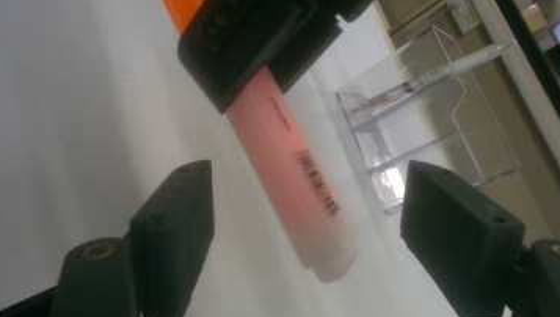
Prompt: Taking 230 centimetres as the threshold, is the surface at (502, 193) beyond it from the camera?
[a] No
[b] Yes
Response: [a] No

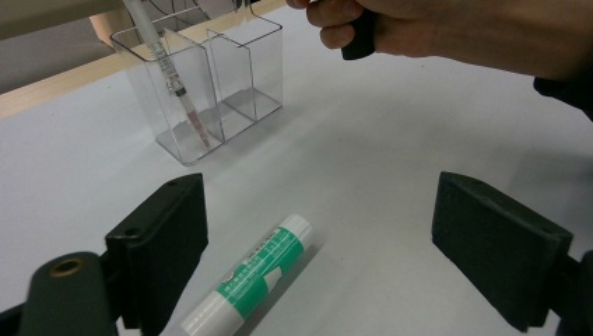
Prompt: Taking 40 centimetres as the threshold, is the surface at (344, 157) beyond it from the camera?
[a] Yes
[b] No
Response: [b] No

